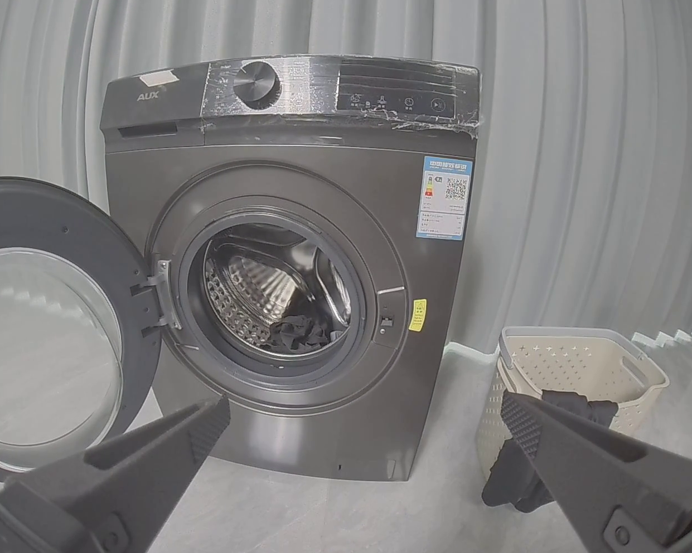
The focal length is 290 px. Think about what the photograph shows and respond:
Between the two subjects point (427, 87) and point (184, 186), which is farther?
point (184, 186)

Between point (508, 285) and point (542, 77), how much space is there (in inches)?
29.12

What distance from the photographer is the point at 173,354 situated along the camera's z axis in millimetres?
520

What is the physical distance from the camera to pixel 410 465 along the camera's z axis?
0.585 m

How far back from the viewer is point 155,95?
34.2 cm

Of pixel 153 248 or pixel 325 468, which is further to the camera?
pixel 325 468

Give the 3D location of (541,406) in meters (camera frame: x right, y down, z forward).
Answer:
(0.063, 0.044, 0.079)

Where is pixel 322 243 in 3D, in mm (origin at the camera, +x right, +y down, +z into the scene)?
(-35, -47, 410)

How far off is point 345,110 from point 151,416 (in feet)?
3.077

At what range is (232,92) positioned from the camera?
0.334m

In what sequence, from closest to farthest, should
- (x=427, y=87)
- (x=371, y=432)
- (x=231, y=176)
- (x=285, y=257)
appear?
(x=427, y=87) < (x=231, y=176) < (x=371, y=432) < (x=285, y=257)

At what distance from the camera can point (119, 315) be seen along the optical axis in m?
0.390

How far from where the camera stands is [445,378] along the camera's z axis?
3.240 feet

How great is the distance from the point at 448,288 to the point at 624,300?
1.223m

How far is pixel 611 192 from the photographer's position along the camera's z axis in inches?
32.12

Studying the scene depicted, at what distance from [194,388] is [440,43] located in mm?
1171

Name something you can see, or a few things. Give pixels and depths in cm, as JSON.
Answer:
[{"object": "steel drum", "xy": [254, 282], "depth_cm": 75.9}]

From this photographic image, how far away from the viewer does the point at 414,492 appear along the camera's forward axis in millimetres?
599
